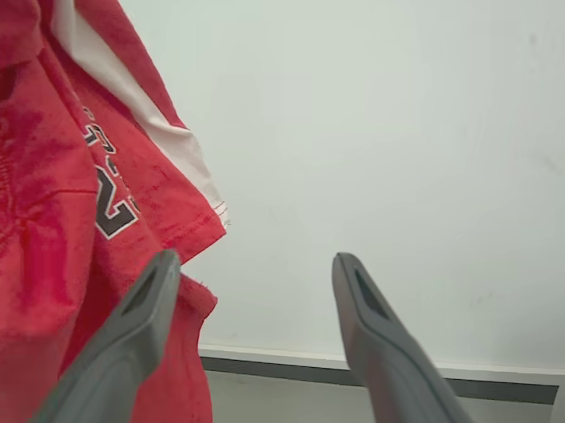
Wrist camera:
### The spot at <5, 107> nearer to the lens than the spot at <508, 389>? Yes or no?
yes

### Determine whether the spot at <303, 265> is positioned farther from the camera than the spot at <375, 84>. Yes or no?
yes

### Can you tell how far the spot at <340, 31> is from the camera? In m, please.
0.58 metres

